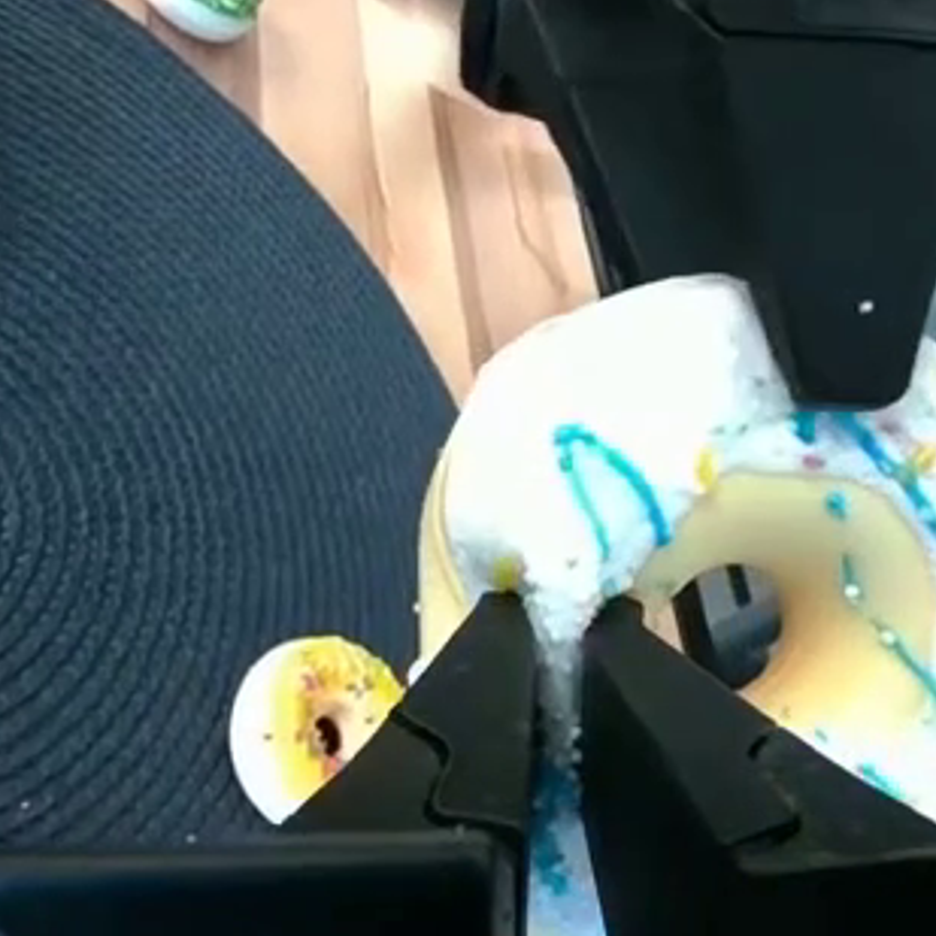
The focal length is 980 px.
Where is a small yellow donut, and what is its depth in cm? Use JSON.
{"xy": [316, 698], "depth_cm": 24.0}
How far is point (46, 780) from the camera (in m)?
0.207
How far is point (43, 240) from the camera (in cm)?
26.5
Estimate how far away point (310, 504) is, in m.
0.291
